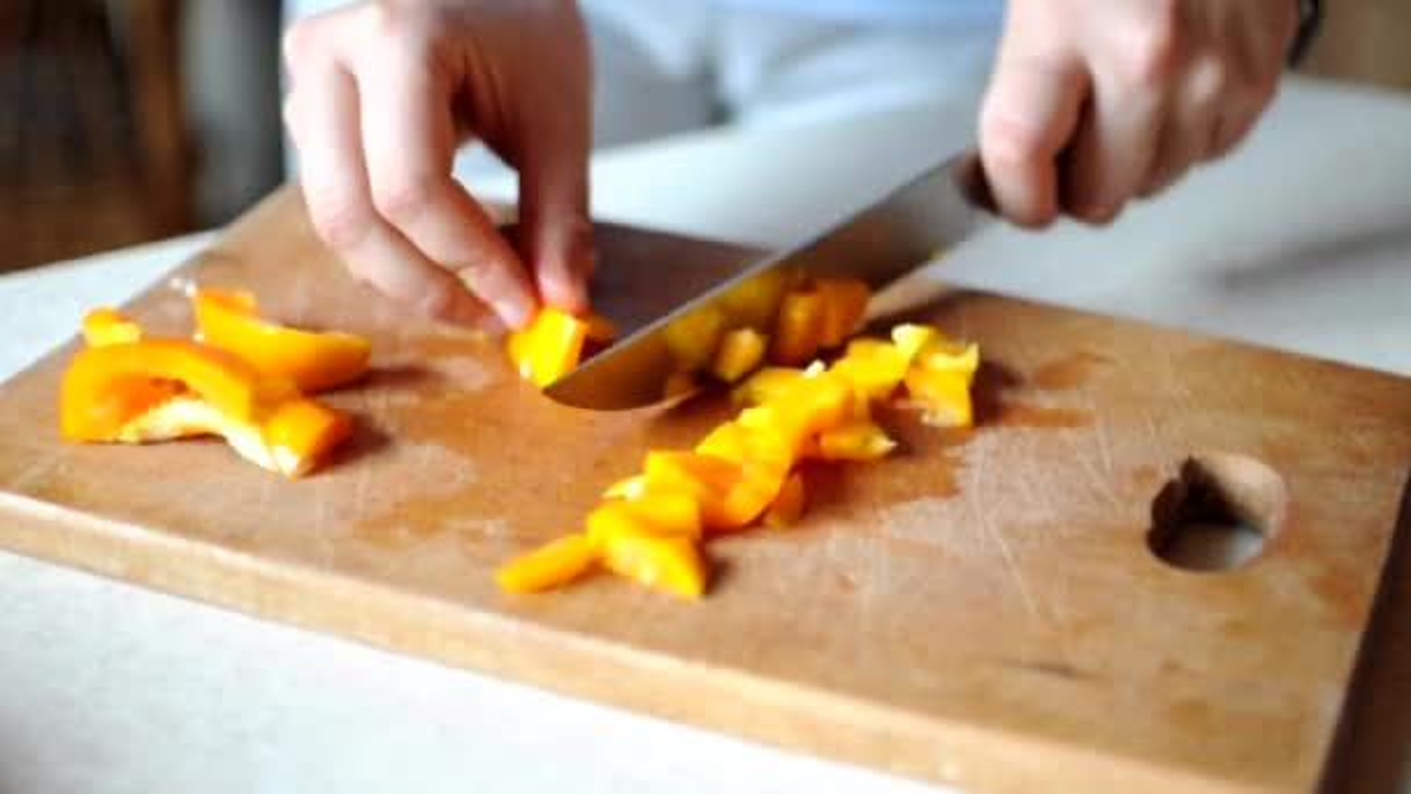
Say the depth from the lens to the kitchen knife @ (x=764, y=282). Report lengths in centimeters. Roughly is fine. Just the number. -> 91
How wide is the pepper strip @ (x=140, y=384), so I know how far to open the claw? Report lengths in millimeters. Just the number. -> 21
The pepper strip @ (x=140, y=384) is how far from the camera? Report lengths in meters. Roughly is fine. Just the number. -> 0.87
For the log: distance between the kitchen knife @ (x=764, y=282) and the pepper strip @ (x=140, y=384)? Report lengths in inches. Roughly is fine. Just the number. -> 8
